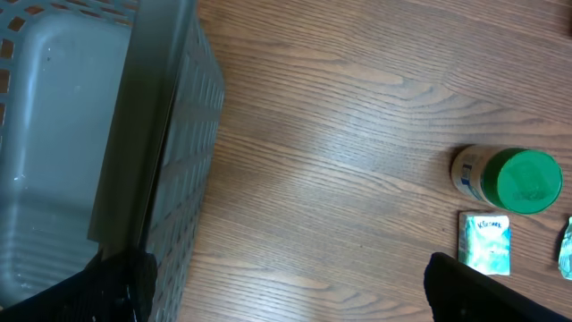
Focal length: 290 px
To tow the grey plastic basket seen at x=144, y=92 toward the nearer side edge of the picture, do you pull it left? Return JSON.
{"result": "yes"}
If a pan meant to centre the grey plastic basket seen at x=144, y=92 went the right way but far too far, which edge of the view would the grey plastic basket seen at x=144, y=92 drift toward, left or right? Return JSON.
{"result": "right"}
